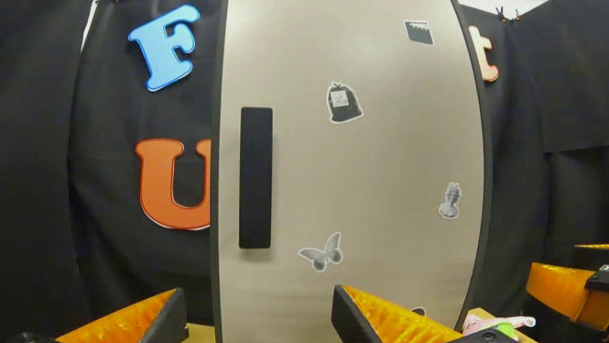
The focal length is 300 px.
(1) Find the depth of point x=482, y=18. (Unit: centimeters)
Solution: 86.7 centimeters.
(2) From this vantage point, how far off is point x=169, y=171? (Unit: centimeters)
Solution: 76.1 centimeters.
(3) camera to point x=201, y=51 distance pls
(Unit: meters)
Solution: 0.834 meters.
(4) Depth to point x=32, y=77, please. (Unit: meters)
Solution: 0.531 meters.
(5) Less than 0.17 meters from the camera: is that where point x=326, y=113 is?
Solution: No.
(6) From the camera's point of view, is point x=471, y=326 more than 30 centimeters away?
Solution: Yes.
